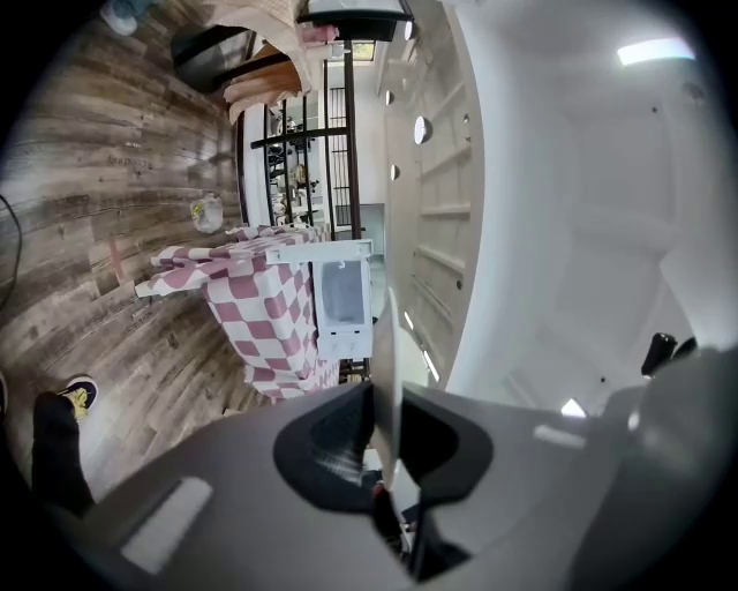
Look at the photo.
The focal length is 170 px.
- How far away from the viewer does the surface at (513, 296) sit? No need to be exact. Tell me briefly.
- Somewhere near 72 inches.
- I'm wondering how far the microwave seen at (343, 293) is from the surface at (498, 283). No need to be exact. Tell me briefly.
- Roughly 73 inches.
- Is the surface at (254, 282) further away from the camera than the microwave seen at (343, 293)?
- no
